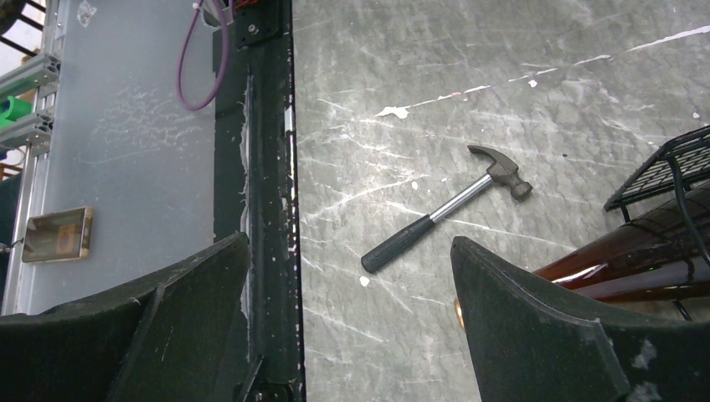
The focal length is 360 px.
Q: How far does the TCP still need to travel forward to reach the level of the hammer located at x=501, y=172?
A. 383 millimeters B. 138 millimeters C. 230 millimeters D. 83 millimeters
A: B
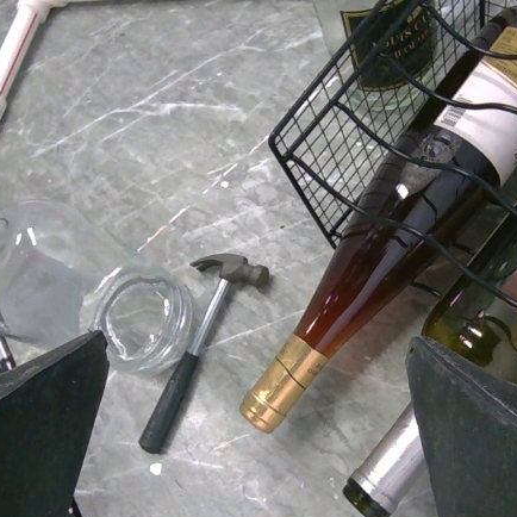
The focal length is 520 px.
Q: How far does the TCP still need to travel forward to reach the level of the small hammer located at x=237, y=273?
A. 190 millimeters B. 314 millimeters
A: A
